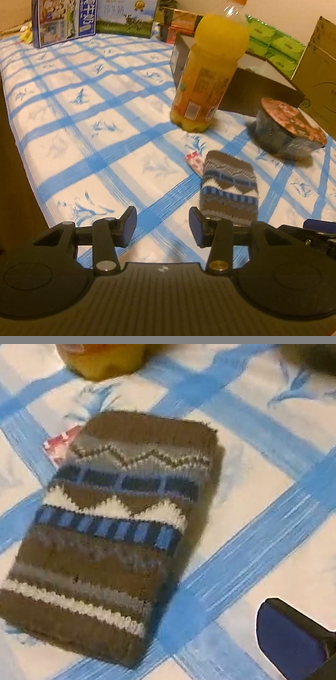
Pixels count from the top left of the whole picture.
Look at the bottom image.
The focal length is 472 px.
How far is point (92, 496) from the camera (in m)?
0.267
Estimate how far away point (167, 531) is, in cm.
23.4
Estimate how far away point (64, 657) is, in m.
0.234
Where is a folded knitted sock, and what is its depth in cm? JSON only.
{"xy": [119, 521], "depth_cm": 24.9}
